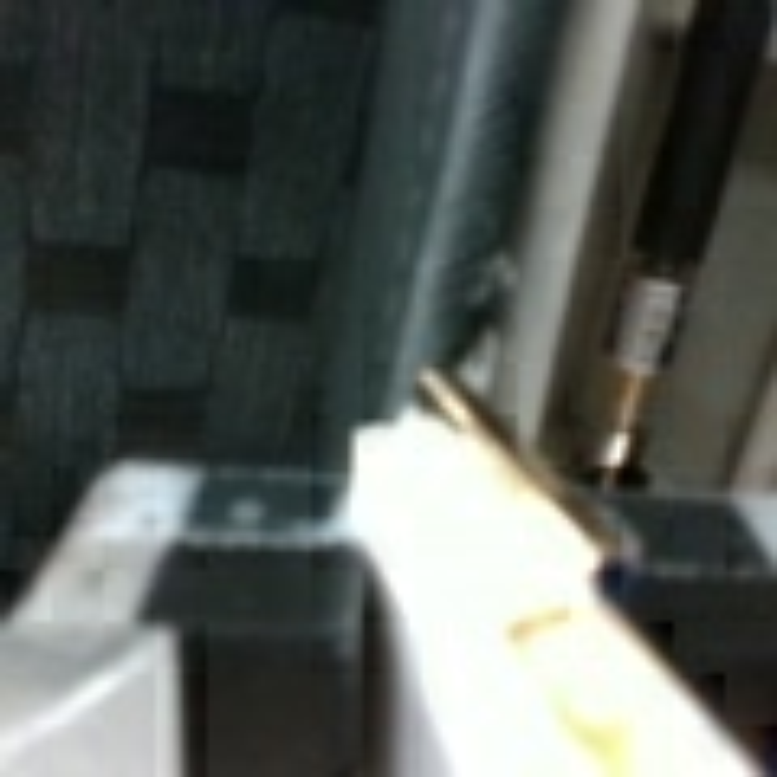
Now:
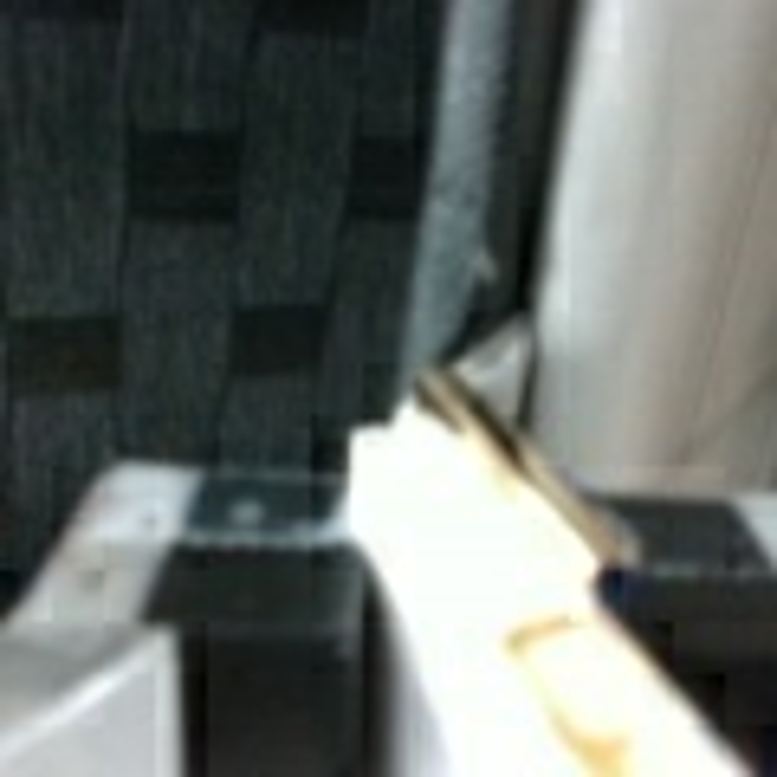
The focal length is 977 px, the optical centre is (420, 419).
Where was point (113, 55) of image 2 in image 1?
out of view
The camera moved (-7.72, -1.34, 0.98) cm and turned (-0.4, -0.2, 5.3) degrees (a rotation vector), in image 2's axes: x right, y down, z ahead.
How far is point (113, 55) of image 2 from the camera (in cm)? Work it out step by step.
Match in image 1: out of view, so can't triangulate
Depth ≈ 28.3 cm
